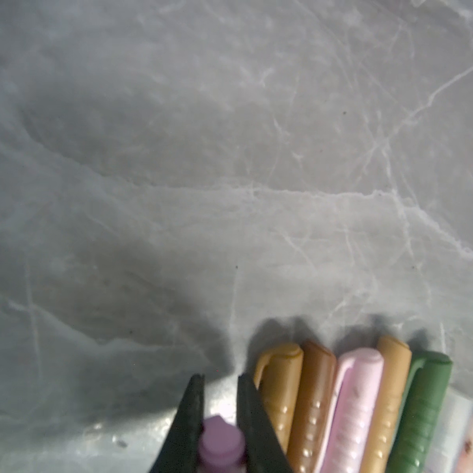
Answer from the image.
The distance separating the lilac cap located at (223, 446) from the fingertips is 1.2 inches.
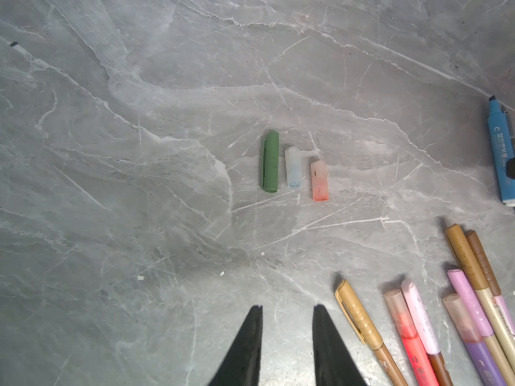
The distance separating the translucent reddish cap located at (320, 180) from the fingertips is 5.4 inches.
